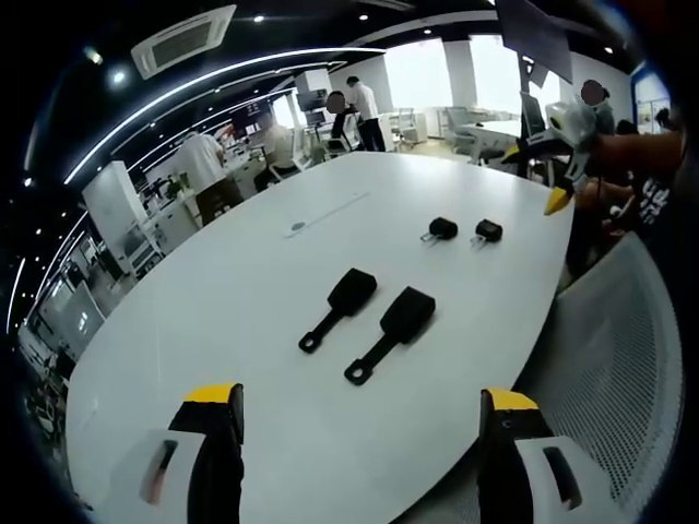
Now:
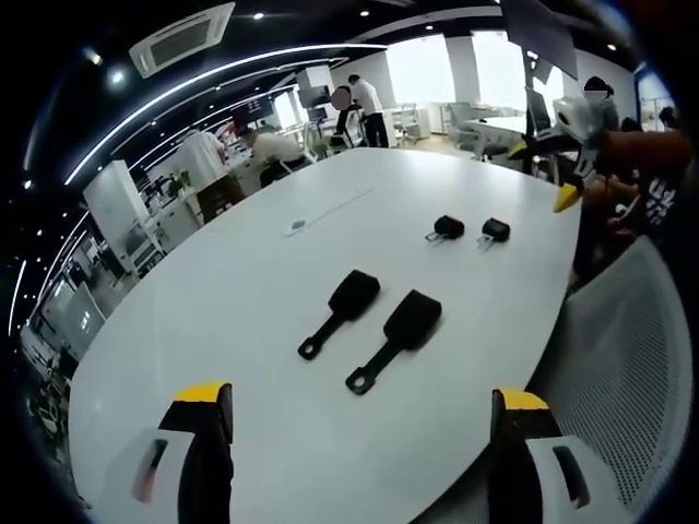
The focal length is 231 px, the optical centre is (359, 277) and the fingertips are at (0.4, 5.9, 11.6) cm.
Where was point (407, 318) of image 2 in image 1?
[402, 313]
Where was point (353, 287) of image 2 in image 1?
[351, 285]
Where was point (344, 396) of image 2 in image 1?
[342, 388]
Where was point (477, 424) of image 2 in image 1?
[469, 416]
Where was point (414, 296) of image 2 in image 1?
[409, 292]
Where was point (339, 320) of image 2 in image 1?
[337, 315]
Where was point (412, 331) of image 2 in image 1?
[407, 325]
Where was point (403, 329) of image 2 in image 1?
[399, 323]
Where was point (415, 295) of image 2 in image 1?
[410, 291]
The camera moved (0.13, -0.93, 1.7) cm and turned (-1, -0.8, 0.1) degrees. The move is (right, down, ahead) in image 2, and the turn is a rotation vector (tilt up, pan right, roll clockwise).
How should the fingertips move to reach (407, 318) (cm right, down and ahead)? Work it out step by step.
Same point in image 1: (402, 313)
Lens distortion: small
With the camera's turn undone = (402, 313) rotated by (1, 0.8, -0.1) degrees = (405, 309)
Disparity in y = 309 - 318 = -9 px, too small to triangulate
Estimated depth ≈ 28.6 cm
Right of the camera ≈ 6.1 cm
Down from the camera ≈ 5.3 cm
From the fingertips = (right, down, depth) - fingertips = (6.1, 5.3, 28.6) - (0.4, 5.9, 11.6) = (5.7, -0.6, 17.0) cm
Between the fingers? no
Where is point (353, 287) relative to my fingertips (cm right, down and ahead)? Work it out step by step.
Same point in image 1: (351, 285)
Lens distortion: small
With the camera's turn undone = (351, 285) rotated by (1, 0.8, -0.1) degrees = (354, 281)
Disparity in y = 281 - 287 = -6 px, too small to triangulate
Estimated depth ≈ 34.5 cm
Right of the camera = (x - centre x) * depth / focal length = (353 - 359) * 34.5 / 231 = -0.9 cm
Down from the camera = (y - centre y) * depth / focal length = (287 - 277) * 34.5 / 231 = 1.5 cm
From the fingertips = (right, down, depth) - fingertips = (-0.9, 1.5, 34.5) - (0.4, 5.9, 11.6) = (-1.3, -4.4, 22.9) cm
Between the fingers? no
